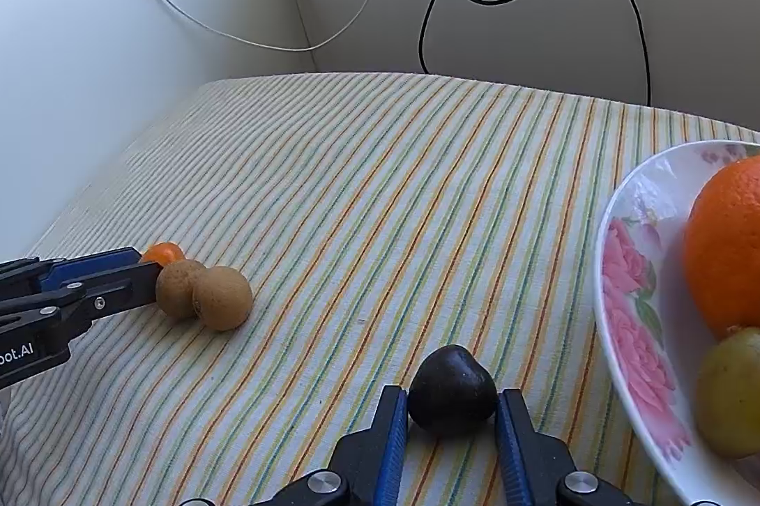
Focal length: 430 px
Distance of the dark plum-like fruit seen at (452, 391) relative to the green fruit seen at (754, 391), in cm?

Approx. 7.7 centimetres

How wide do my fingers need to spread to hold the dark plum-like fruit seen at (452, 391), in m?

Approx. 0.024 metres

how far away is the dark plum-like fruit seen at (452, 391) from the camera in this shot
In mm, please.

Approx. 113 millimetres

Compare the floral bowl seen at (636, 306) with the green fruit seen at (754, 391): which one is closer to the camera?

The green fruit

